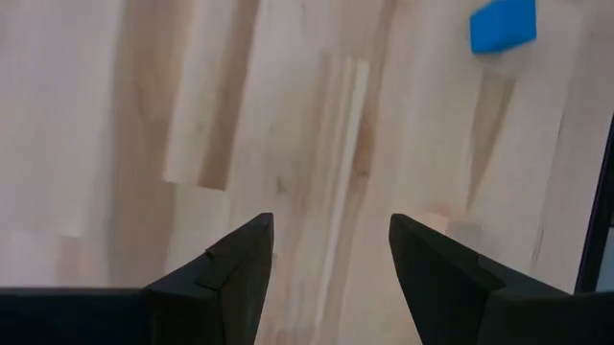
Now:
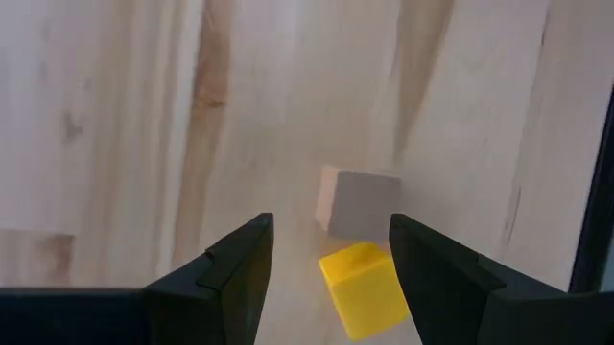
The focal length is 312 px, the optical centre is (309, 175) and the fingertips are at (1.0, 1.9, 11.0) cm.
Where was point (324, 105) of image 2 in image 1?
[426, 174]
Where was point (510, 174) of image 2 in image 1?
[537, 219]
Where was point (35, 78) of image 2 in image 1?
[263, 155]
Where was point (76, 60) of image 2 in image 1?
[287, 145]
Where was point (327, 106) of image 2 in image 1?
[428, 175]
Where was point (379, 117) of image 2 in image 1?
[458, 181]
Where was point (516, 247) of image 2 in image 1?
[540, 267]
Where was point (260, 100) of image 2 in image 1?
[390, 171]
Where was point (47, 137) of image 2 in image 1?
[266, 192]
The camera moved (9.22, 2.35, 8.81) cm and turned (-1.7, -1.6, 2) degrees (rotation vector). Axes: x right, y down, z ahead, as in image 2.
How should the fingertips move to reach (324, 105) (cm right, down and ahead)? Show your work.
Match in image 1: (426, 174)
Lens distortion: small
Without the rotation = (426, 174) rotated by (1.7, 1.6, -2) degrees = (436, 160)
Disparity in x = 436 − 324 = 112 px
Pixels from centre = 436 − 309 = 127 px
Depth = (focal length × move right − pixels from centre × move ahead) ÷ disparity = (312 × 9.22 − 127 × 8.81) ÷ 112 = (2876.64 − 1118.87) ÷ 112 = 1757.77 ÷ 112 = 15.7 cm
Right of the camera = (x − centre x) × depth ÷ focal length = (324 − 309) × 15.7 ÷ 312 = 0.8 cm
Down from the camera = (y − centre y) × depth ÷ focal length = (105 − 175) × 15.7 ÷ 312 = -3.5 cm
Offset = (right, down, depth) − fingertips = (0.8, -3.5, 15.7) − (1.0, 1.9, 11.0) = (-0.2, -5.4, 4.7) cm
Between the fingers? no
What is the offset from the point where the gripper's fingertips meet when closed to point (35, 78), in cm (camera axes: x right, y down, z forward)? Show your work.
Match in image 1: (263, 155)
Lens distortion: small
Without the rotation = (263, 155) rotated by (1.7, 1.6, -2) degrees = (271, 147)
Disparity in x = 271 − 35 = 236 px
Pixels from centre = 271 − 309 = -38 px
Depth = (focal length × move right − pixels from centre × move ahead) ÷ disparity = (312 × 9.22 − (-38) × 8.81) ÷ 236 = (2876.64 − (-334.78)) ÷ 236 = 3211.42 ÷ 236 = 13.6 cm
Right of the camera ≈ -12.1 cm
Down from the camera ≈ -4.3 cm
Offset = (right, down, depth) − fingertips = (-12.1, -4.3, 13.6) − (1.0, 1.9, 11.0) = (-13.1, -6.2, 2.6) cm
Between the fingers? no
